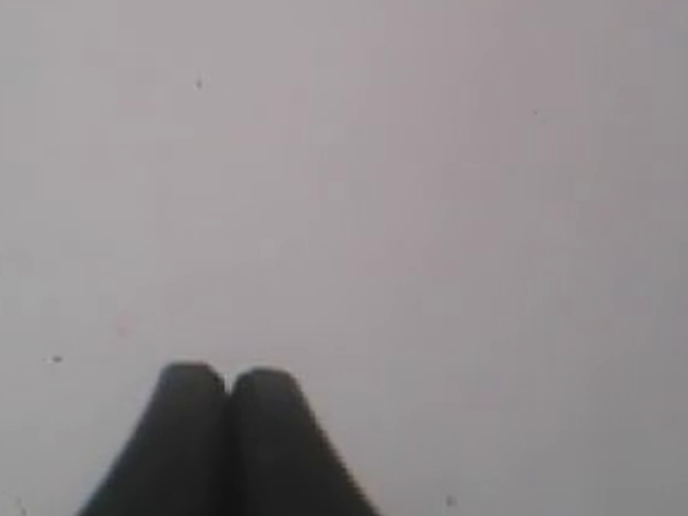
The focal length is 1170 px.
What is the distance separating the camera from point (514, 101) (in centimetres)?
39.2

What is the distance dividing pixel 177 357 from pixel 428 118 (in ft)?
0.378

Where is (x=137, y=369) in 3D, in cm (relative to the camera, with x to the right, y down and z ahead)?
(-5.7, 3.1, 32.5)

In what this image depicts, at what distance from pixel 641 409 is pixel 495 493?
0.181 ft

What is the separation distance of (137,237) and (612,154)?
0.528 ft

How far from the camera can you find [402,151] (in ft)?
1.224

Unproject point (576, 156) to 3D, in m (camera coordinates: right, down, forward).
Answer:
(0.075, -0.033, 0.391)

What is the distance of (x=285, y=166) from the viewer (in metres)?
0.359

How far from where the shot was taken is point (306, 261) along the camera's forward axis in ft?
1.152

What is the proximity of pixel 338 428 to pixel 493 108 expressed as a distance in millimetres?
120

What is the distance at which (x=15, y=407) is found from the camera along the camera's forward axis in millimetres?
312

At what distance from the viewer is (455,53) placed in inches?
15.39

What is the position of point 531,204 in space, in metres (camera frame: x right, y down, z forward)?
(0.059, -0.017, 0.380)

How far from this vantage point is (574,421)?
1.181 ft

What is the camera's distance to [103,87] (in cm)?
35.0

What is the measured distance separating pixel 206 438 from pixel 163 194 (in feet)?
0.819

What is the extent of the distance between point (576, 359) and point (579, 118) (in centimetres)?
8.3

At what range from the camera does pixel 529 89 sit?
39.5cm
